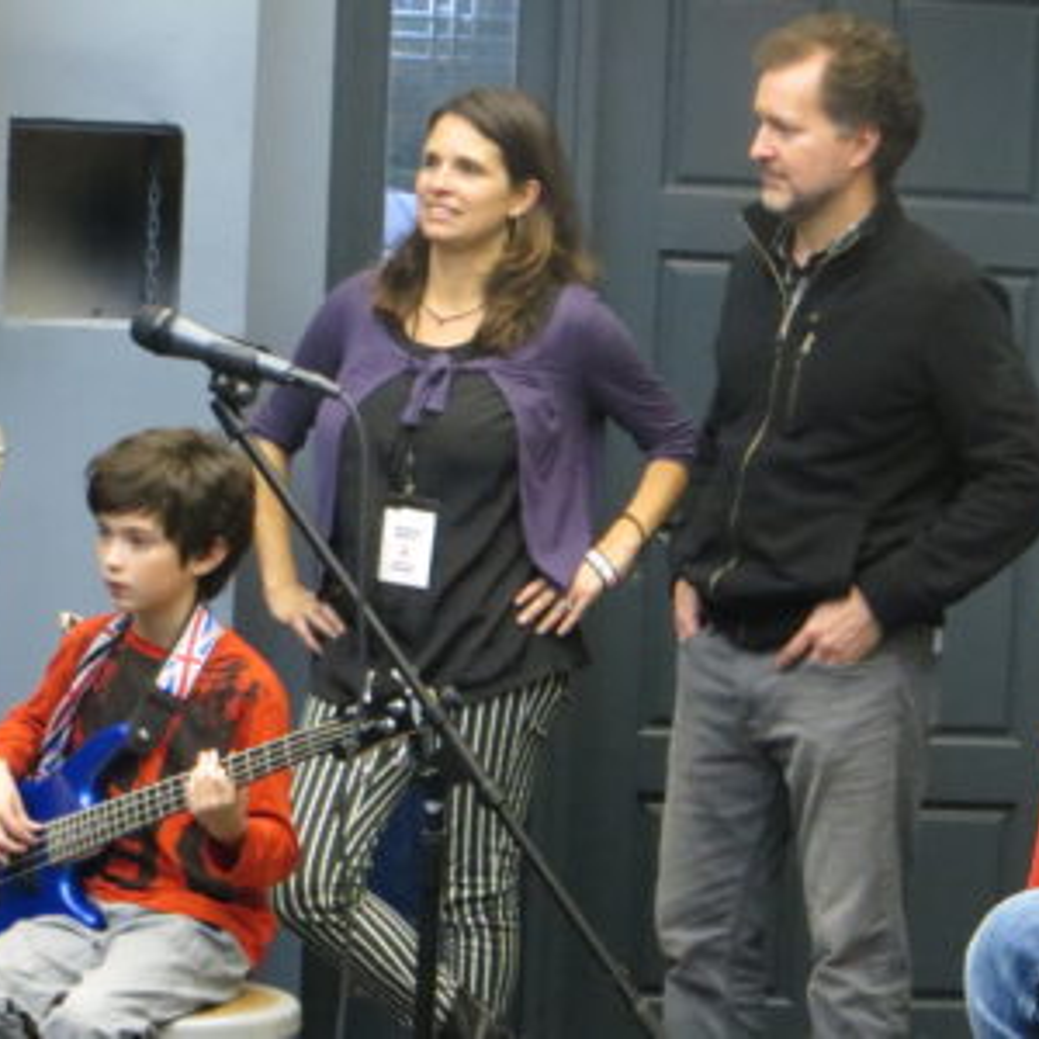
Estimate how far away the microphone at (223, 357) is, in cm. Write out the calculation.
Edges: (135, 314), (332, 397)
Physical size parallel to the image plane: about 26.7 cm
Apparent size = sqrt((332 - 135)^2 + (397 - 314)^2) = 214 px
Focal length: about 2990 px
Distance = focal length * physical size / apparent size = 2990 * 26.7 / 214 = 373.1 cm
